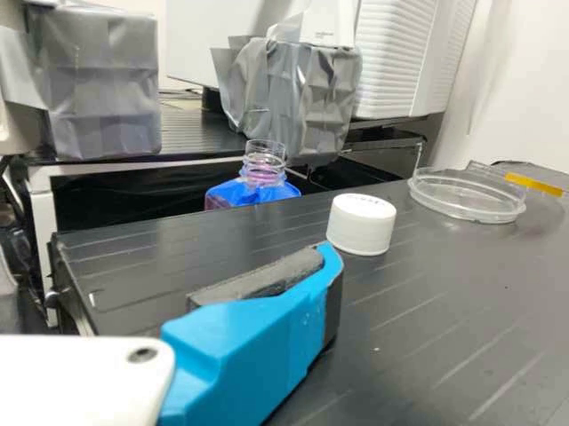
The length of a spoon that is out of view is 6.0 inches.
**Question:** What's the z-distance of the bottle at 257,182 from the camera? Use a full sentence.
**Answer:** The estimated depth of the bottle at 257,182 from the camera is 0.309 metres.

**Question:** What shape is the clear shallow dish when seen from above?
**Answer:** Round

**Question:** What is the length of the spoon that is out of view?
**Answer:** 6.0 inches

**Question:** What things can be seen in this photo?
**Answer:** A blue and white gripper, a white cap, a clear dish, an open bottle and grey-wrapped blocks on dark surfaces are in view.

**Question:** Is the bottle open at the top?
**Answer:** Yes, it is open.

